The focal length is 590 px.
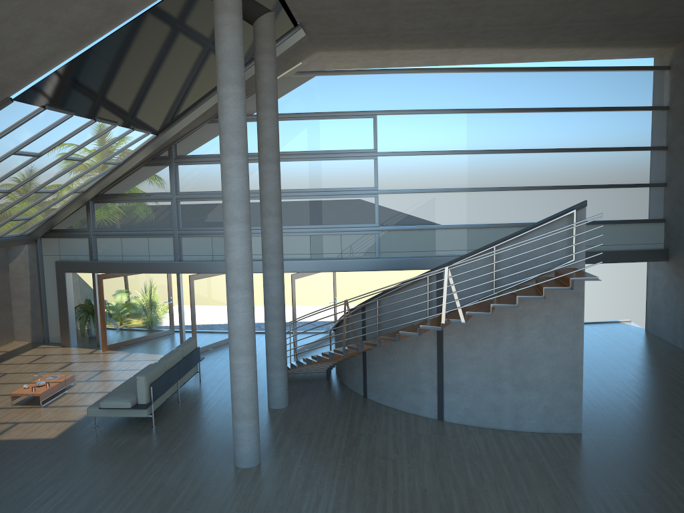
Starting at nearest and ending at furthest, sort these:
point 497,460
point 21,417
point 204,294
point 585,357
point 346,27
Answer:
point 497,460 → point 21,417 → point 346,27 → point 585,357 → point 204,294

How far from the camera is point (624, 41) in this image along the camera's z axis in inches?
531

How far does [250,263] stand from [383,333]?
11.1 ft

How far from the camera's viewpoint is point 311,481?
7.94 metres

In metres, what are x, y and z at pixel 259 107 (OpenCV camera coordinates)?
(-1.42, -2.57, 10.18)

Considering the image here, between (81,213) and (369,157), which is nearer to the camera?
(369,157)

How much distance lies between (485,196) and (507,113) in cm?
202

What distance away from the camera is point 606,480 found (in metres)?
7.78

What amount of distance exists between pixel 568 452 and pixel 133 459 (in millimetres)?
6401

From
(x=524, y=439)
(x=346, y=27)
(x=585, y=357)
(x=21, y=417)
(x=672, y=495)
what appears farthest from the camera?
(x=585, y=357)

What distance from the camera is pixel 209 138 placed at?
1438 cm

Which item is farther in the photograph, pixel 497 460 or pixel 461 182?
pixel 461 182

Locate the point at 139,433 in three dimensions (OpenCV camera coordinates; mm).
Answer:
(-3323, 2906, 9742)

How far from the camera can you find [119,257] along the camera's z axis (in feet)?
49.9

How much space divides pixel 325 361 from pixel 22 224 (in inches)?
323

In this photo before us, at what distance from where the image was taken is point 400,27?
38.8ft

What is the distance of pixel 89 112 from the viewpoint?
32.5 feet

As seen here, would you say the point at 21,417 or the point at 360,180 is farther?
the point at 360,180

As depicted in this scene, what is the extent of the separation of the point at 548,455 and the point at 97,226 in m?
12.0

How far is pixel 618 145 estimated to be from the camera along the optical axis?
14547 mm

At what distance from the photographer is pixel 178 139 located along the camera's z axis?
1443 cm

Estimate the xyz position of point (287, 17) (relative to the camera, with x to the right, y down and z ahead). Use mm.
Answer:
(-978, -4303, 10645)

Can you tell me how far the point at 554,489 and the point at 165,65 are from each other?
8614 mm
